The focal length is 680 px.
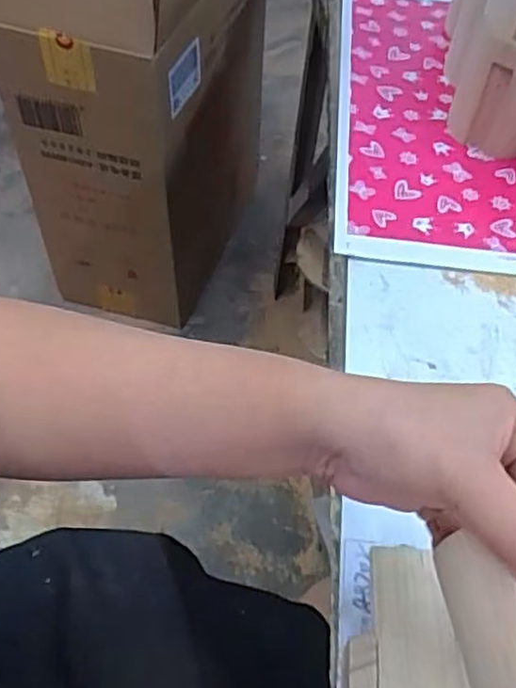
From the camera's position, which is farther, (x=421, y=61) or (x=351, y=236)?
(x=421, y=61)

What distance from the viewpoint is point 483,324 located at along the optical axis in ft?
1.552

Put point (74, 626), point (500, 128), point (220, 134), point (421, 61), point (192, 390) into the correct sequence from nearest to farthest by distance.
1. point (192, 390)
2. point (74, 626)
3. point (500, 128)
4. point (421, 61)
5. point (220, 134)

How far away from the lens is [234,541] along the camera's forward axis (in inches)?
42.30

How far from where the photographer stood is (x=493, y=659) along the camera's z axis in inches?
9.24

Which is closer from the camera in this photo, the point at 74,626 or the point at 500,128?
the point at 74,626

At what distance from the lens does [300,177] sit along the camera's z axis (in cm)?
106.9

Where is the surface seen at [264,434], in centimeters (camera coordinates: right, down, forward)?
(0.2, 3.5, 27.4)

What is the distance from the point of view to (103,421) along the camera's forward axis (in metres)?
0.282

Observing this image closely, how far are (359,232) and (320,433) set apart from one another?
0.277 metres

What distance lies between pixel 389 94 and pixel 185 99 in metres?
0.457

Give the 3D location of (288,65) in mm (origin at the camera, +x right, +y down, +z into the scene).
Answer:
(88, -802, 1930)

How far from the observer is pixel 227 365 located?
0.926 feet

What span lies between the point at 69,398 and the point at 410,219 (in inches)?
13.08

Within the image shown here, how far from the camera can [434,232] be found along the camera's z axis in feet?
1.694

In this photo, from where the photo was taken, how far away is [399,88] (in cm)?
63.0

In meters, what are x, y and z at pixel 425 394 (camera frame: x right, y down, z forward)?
(0.066, 0.020, 0.270)

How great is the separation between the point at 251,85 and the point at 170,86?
1.474 feet

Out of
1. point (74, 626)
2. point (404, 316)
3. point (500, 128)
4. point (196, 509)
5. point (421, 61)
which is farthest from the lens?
point (196, 509)

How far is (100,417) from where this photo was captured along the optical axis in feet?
0.924

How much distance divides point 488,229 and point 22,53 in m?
0.698

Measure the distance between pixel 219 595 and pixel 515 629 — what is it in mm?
333

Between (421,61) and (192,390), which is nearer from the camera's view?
(192,390)
